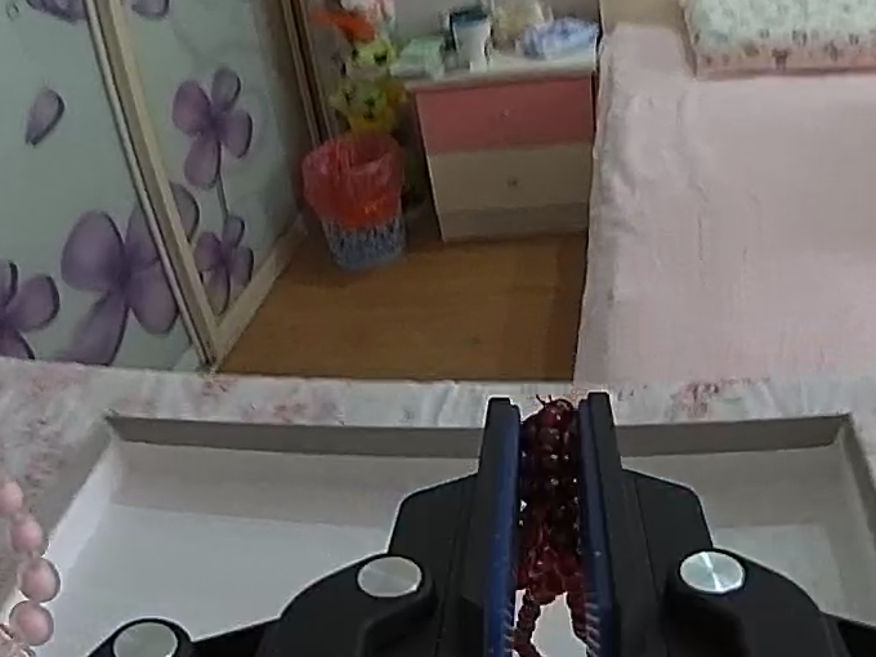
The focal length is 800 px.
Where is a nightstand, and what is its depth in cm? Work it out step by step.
Pixel: (503, 132)
Opposite edges: (500, 54), (513, 235)
Span in the image = √((513 - 500)² + (235 - 54)²) = 181 px
Real span ≈ 47.1 cm
Depth = focal length · real span / span in the image = 800 · 47.1 / 181 = 208.2 cm
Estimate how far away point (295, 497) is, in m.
0.311
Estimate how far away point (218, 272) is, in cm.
177.2
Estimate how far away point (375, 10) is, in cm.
203.2
